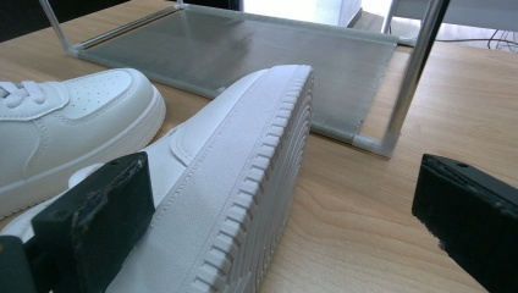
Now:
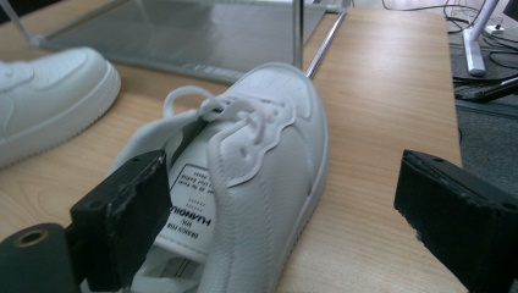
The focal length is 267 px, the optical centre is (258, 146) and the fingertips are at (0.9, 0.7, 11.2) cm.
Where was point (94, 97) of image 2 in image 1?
[136, 129]
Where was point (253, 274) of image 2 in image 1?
out of view
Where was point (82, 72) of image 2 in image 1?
[126, 100]
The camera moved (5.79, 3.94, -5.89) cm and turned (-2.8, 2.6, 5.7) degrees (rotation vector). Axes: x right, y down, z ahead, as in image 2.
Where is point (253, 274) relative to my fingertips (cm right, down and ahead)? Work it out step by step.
In image 1: out of view, so can't triangulate
Estimated depth ≈ 12.5 cm
Right of the camera = (x - centre x) · depth / focal length = (253 - 258) · 12.5 / 267 = -0.2 cm
Down from the camera = (y - centre y) · depth / focal length = (274 - 146) · 12.5 / 267 = 6.0 cm
Offset = (right, down, depth) - fingertips = (-0.2, 6.0, 12.5) - (0.9, 0.7, 11.2) = (-1.1, 5.3, 1.3) cm
Between the fingers? no
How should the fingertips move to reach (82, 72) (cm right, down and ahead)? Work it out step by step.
In image 1: (126, 100)
Lens distortion: small
With the camera's turn undone = (126, 100) rotated by (2.8, -2.6, -5.7) degrees = (105, 100)
Shift in y = 100 - 72 = 28 px
Pixels from centre = 100 - 146 = -46 px
Depth = (focal length · move down - pixels from centre · move ahead) / shift = (267 · 3.94 - (-46) · (-5.89)) / 28 = (1051.98 - 270.94) / 28 = 781.04 / 28 = 27.9 cm
Right of the camera ≈ -18.7 cm
Down from the camera ≈ -7.8 cm
Offset = (right, down, depth) - fingertips = (-18.7, -7.8, 27.9) - (0.9, 0.7, 11.2) = (-19.6, -8.5, 16.7) cm
Between the fingers? no
